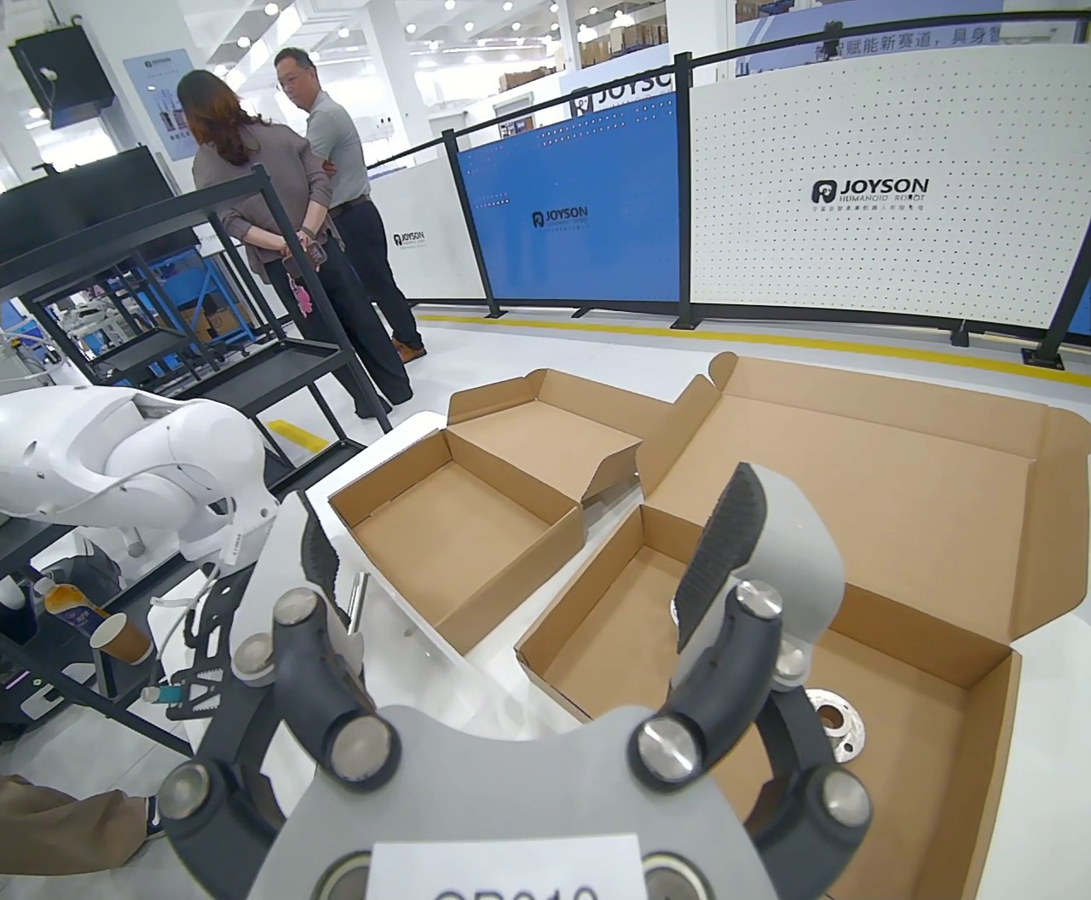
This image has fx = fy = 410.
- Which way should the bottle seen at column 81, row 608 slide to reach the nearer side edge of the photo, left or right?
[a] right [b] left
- [b] left
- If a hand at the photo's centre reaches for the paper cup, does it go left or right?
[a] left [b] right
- [a] left
